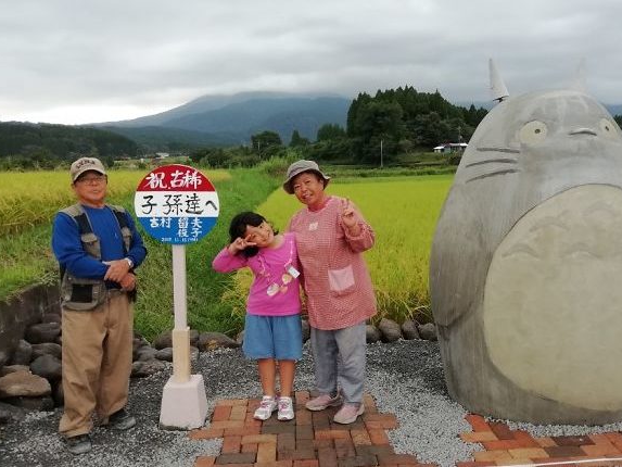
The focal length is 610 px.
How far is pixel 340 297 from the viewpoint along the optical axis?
3.24 meters

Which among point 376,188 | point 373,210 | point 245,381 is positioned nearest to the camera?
point 245,381

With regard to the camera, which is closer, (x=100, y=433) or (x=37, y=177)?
(x=100, y=433)

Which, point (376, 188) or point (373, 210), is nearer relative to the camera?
point (373, 210)

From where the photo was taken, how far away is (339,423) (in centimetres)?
335

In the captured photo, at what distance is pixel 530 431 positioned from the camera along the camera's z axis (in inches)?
125

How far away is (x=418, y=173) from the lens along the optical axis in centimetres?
2578

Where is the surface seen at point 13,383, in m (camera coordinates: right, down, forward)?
(-1.77, 0.90, 3.71)

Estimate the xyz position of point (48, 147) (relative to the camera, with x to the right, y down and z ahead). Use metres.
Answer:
(-16.67, -5.49, 39.42)

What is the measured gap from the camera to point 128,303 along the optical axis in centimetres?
348

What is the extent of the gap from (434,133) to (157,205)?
35568mm

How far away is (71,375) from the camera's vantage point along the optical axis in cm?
328

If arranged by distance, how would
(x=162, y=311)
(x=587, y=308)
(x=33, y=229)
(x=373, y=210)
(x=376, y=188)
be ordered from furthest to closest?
(x=376, y=188) > (x=373, y=210) > (x=33, y=229) > (x=162, y=311) > (x=587, y=308)

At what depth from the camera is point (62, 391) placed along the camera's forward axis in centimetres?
381

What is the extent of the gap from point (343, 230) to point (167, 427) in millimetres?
1489

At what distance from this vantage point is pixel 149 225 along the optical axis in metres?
3.49

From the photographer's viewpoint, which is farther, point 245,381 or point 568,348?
point 245,381

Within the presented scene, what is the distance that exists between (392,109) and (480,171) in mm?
33238

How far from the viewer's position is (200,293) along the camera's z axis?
7.19 m

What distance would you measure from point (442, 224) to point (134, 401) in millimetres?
2209

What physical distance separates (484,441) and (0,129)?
46409 mm

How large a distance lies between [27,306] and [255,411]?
2145 mm

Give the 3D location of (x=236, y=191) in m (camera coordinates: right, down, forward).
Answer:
(-1.99, -1.11, 16.32)
